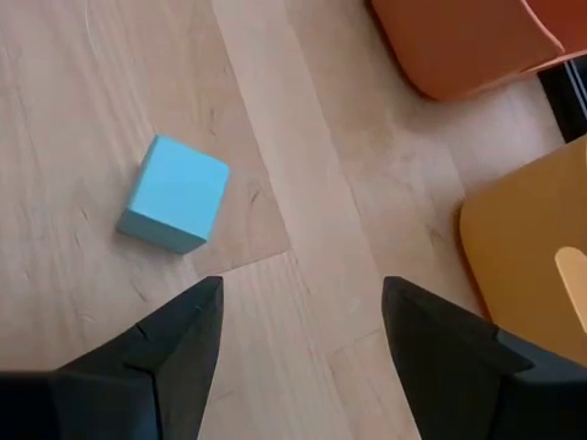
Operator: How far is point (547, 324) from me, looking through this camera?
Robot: Around 210 mm.
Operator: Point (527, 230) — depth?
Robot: Around 206 mm.
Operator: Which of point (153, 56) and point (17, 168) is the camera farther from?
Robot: Point (153, 56).
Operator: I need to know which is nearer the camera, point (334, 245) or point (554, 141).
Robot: Point (334, 245).
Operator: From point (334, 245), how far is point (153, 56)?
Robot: Around 122 mm.
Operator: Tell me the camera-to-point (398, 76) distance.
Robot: Around 259 mm.
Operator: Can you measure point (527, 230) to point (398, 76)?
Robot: Around 122 mm.
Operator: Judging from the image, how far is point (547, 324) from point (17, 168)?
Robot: Around 250 mm.
